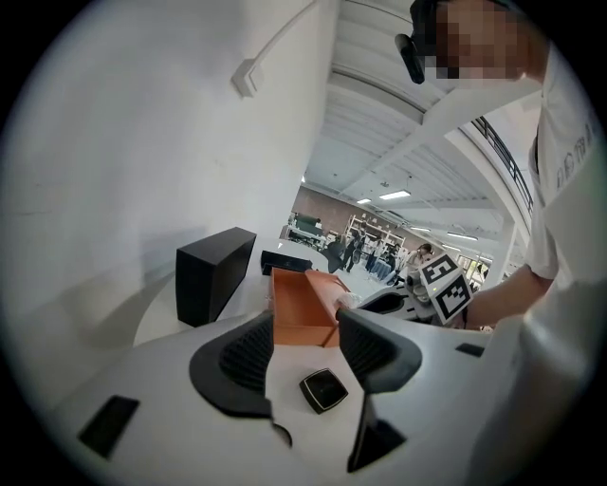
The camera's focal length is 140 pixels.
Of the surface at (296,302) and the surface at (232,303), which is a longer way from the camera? surface at (296,302)
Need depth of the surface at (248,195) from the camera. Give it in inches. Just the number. 25.9
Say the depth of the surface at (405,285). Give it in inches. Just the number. 9.0
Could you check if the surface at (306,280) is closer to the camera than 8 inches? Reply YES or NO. NO.
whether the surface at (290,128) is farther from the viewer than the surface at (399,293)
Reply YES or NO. YES.
